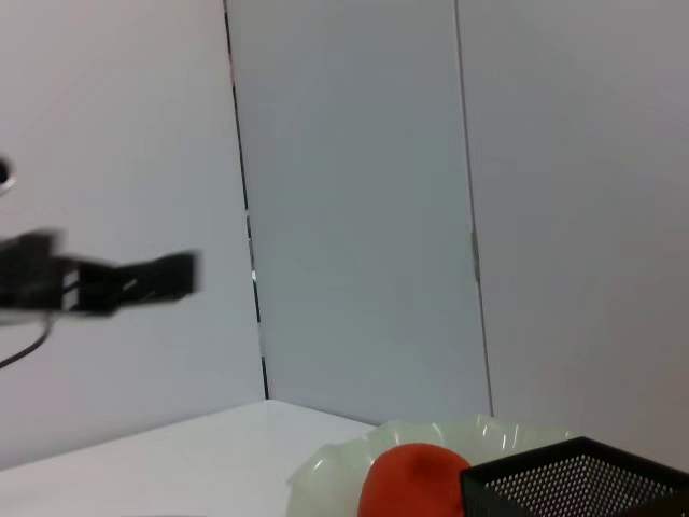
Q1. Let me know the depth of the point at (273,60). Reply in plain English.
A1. The depth is 0.835 meters.

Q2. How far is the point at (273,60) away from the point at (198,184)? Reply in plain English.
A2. approx 0.192 meters

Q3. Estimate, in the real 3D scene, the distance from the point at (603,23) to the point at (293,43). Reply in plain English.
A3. Roughly 0.411 meters.

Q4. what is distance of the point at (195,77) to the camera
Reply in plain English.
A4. About 0.880 meters from the camera.

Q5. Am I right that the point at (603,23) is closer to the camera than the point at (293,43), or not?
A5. Yes

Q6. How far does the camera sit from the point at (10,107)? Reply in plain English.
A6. 0.752 meters from the camera.

